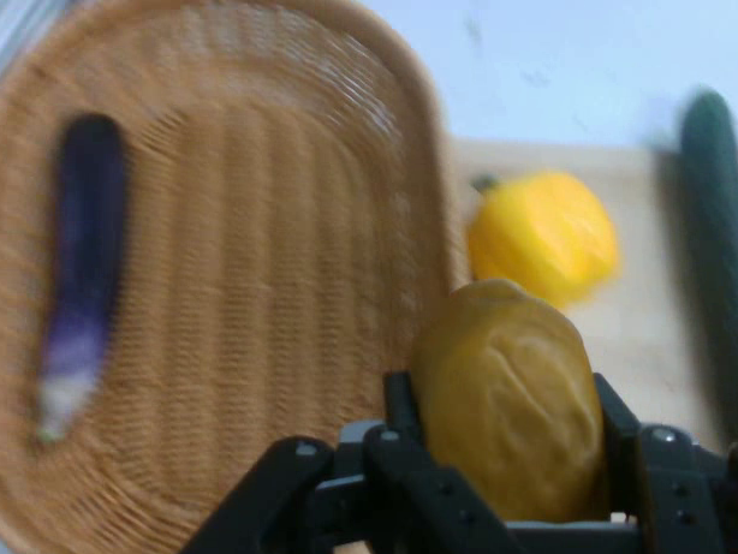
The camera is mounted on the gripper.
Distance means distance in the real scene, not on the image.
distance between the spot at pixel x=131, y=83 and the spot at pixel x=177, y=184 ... 2.9 inches.
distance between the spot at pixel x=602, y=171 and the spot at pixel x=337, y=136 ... 6.9 inches.
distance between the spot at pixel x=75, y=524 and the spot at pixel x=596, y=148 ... 15.2 inches.
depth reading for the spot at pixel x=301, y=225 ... 18.0 inches.
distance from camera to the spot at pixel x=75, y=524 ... 14.6 inches.
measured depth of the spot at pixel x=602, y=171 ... 18.9 inches.
